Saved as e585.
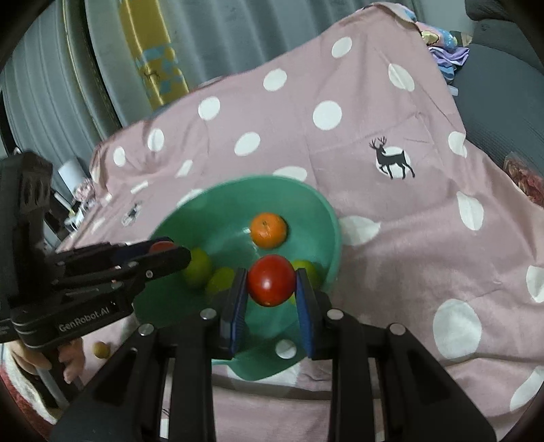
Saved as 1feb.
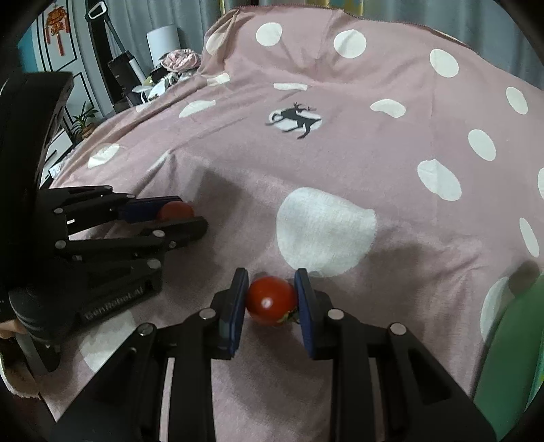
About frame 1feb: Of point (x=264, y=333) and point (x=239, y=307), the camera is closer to point (x=239, y=307).
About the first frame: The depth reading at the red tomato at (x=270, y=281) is 4.2 inches.
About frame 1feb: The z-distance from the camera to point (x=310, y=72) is 14.0 inches.
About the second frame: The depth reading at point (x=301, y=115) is 10.6 inches.
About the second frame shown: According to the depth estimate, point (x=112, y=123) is 11.7 inches from the camera.
